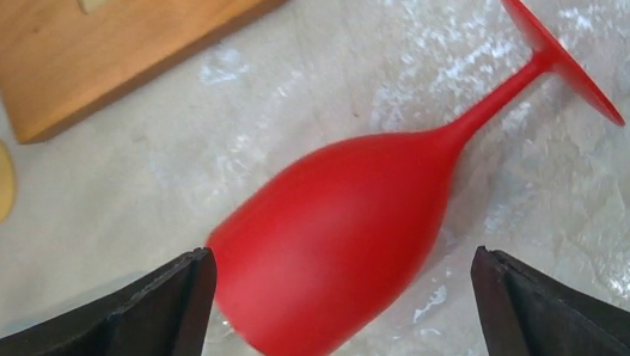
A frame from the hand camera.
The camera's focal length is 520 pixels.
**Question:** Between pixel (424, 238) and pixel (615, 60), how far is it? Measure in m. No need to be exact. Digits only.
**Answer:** 0.11

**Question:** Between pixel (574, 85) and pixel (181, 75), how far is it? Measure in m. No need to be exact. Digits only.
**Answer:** 0.22

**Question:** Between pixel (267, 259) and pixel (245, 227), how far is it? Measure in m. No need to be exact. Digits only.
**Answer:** 0.02

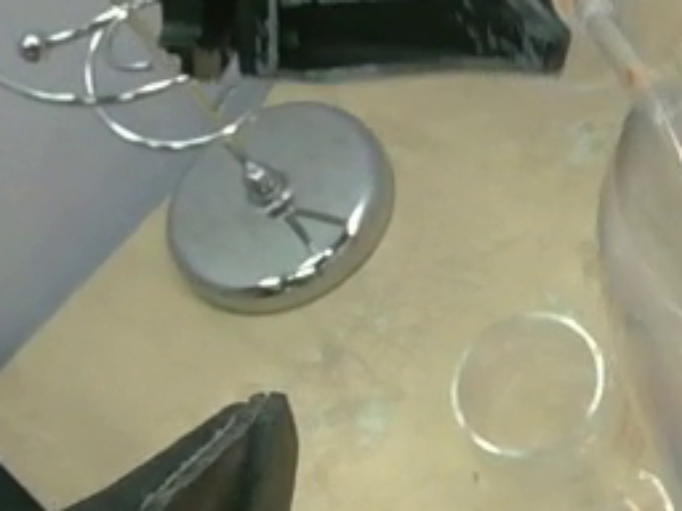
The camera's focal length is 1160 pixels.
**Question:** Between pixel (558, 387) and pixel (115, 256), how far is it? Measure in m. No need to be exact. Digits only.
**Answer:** 0.42

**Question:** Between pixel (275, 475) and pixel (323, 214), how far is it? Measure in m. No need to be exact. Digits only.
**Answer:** 0.57

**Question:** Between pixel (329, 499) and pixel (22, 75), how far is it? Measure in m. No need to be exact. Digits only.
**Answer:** 0.31

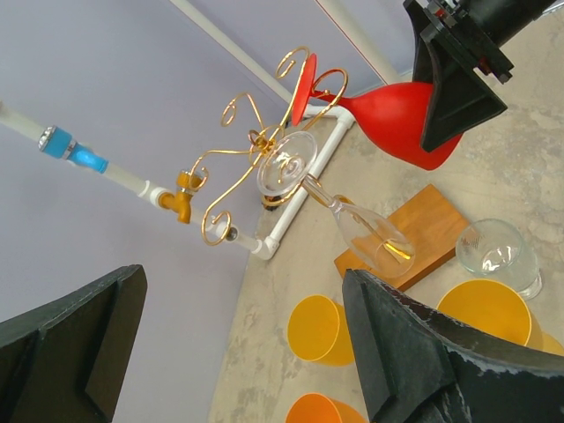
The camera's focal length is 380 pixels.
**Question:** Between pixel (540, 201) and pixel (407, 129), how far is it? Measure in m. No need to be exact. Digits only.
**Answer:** 0.26

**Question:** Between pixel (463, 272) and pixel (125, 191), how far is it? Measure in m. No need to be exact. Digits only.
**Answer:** 0.60

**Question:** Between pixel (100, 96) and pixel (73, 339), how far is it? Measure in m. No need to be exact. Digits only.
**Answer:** 0.72

